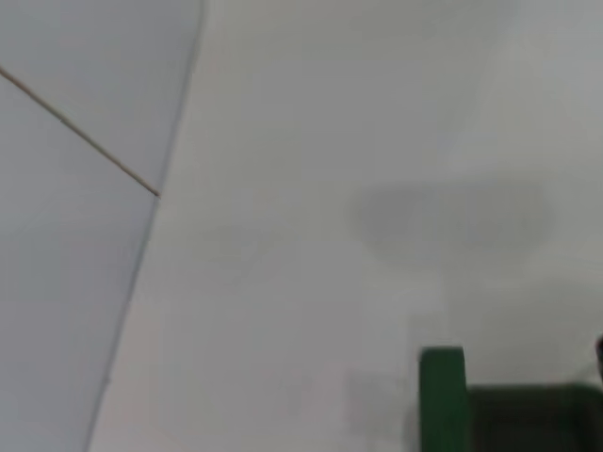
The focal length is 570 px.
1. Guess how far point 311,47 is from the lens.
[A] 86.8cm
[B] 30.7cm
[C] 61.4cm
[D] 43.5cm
[D] 43.5cm
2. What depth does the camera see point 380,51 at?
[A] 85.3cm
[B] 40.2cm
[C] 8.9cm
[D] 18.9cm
[B] 40.2cm
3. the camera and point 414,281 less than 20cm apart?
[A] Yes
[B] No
[B] No
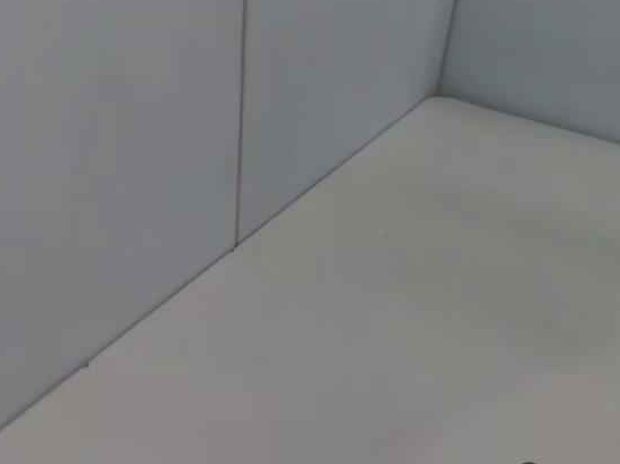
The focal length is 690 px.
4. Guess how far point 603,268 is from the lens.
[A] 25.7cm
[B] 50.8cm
[B] 50.8cm
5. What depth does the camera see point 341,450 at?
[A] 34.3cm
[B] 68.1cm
[A] 34.3cm
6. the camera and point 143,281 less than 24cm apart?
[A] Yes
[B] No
[B] No
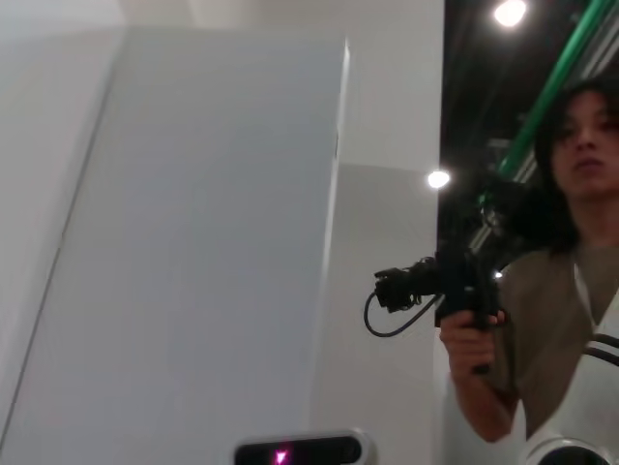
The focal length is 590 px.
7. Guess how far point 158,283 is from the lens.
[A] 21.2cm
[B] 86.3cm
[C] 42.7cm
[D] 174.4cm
[B] 86.3cm
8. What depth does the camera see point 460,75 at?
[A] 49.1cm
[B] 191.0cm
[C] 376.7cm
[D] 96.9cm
[C] 376.7cm
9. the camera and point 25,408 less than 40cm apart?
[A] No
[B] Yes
[A] No
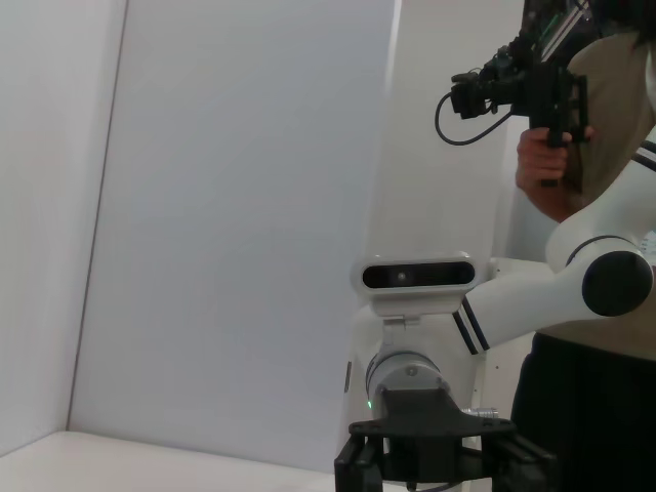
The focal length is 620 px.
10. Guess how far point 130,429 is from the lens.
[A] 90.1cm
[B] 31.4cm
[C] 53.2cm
[A] 90.1cm
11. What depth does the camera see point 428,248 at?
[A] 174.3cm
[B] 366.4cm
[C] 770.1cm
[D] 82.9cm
[A] 174.3cm
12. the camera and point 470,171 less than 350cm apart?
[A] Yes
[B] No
[A] Yes
